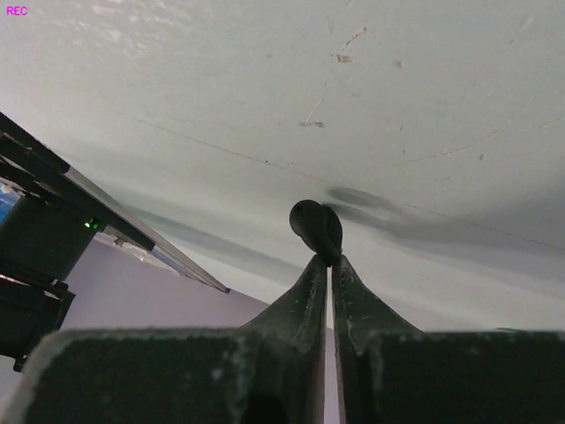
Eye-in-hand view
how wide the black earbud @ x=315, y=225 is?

2.4 cm.

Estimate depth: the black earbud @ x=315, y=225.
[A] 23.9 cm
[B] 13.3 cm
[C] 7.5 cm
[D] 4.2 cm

B

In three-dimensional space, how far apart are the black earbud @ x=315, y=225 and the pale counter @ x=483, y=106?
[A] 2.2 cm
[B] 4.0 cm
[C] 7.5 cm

C

